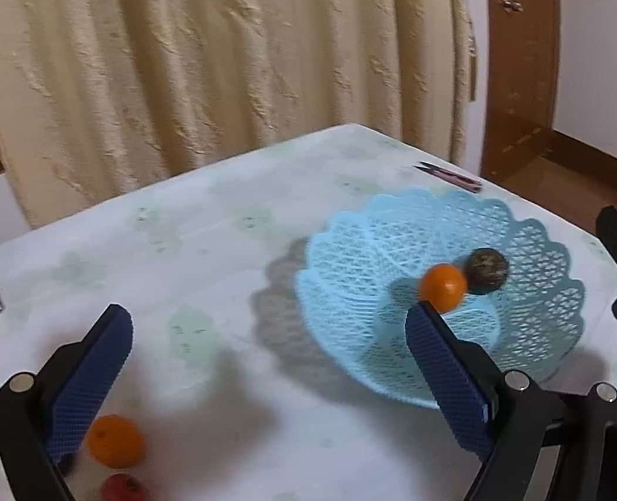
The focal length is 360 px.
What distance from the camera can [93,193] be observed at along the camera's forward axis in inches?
24.08

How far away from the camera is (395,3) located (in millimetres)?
746

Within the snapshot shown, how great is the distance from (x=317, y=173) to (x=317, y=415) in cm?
33.1

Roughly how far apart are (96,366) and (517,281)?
0.301m

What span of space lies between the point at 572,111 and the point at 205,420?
2539 millimetres

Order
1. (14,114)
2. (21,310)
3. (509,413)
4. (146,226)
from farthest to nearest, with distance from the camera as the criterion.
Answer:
(14,114)
(146,226)
(21,310)
(509,413)

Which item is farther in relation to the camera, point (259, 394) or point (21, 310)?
point (21, 310)

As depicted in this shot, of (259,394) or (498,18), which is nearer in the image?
(259,394)

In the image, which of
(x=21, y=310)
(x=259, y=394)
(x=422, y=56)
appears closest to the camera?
(x=259, y=394)

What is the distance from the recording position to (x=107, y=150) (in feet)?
1.722

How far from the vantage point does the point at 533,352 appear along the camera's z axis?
0.692 ft

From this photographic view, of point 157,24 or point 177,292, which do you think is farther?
point 157,24

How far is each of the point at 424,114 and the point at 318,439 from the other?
902 millimetres

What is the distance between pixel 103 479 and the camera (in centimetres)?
18.1

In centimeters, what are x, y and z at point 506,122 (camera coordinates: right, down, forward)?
(99.9, -59.2, 151.5)

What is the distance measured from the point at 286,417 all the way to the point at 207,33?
0.673 m

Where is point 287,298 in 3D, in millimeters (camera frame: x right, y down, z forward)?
(-17, 42, 311)

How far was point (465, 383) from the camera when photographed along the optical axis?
7.7cm

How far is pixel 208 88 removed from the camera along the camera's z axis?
0.666 meters

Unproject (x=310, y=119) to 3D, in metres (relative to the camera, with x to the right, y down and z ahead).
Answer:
(0.008, -0.320, 0.846)

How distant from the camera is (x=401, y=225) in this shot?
0.325 m

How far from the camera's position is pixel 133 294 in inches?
12.77

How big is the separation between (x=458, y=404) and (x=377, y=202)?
0.254 m
